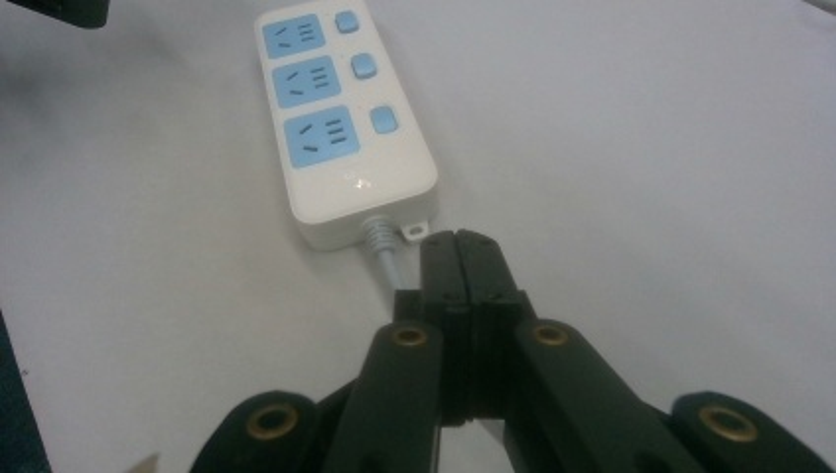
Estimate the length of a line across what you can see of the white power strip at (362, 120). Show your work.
Real size: about 6.9 cm
Edge pixels: (278, 140), (411, 110)
Size in pixels = sqrt((411 - 278)^2 + (140 - 110)^2) = 136 px
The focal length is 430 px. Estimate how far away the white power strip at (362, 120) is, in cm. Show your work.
Depth = focal length * real size / size in pixels = 430 * 6.9 / 136 = 21.8 cm
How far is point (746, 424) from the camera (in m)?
0.055
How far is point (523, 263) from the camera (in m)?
0.210
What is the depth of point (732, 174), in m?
0.230
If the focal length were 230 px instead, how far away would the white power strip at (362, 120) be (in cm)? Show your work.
Depth = focal length * real size / size in pixels = 230 * 6.9 / 136 = 11.7 cm
